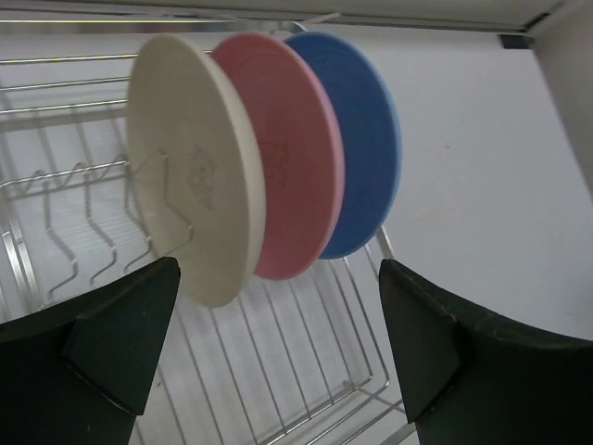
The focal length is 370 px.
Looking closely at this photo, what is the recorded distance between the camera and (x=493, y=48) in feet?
2.372

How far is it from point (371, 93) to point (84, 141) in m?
0.274

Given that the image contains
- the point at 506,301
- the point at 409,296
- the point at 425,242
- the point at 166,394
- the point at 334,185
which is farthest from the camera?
the point at 506,301

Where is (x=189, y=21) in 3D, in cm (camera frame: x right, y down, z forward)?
(-11.9, -24.2, 42.8)

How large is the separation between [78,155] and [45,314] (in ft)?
1.018

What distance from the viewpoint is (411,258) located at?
19.95 inches

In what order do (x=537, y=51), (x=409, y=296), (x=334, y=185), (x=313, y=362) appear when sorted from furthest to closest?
1. (x=537, y=51)
2. (x=313, y=362)
3. (x=334, y=185)
4. (x=409, y=296)

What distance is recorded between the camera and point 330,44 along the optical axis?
286mm

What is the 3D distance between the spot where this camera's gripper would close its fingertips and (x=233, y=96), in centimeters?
11.2

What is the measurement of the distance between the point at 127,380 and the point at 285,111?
21.4 centimetres

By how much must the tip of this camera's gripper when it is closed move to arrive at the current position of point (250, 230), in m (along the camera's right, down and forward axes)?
(-0.017, -0.014, 0.064)

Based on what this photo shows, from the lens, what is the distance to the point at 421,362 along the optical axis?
100 mm

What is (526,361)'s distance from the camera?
54 mm

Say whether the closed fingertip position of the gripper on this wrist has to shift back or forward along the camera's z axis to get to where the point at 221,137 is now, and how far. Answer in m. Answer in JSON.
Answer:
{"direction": "forward", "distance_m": 0.068}

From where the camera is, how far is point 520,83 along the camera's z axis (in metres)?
0.739

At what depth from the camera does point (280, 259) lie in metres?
0.302

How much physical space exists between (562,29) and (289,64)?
35.94 inches

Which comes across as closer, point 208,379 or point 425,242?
point 208,379

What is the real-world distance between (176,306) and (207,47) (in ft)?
0.998

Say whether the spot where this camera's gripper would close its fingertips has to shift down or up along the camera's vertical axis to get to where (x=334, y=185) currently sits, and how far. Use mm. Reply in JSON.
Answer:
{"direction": "up", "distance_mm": 43}

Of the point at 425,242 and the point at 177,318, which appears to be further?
the point at 425,242

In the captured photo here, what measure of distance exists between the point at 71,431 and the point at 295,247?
0.214 meters

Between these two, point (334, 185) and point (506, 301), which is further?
point (506, 301)

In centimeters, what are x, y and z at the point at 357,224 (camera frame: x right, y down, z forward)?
(5.7, -0.1, 30.6)

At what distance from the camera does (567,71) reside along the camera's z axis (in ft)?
2.732

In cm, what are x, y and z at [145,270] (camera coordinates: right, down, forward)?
(-5.0, 1.5, 12.6)

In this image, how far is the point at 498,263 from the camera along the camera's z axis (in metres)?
0.586
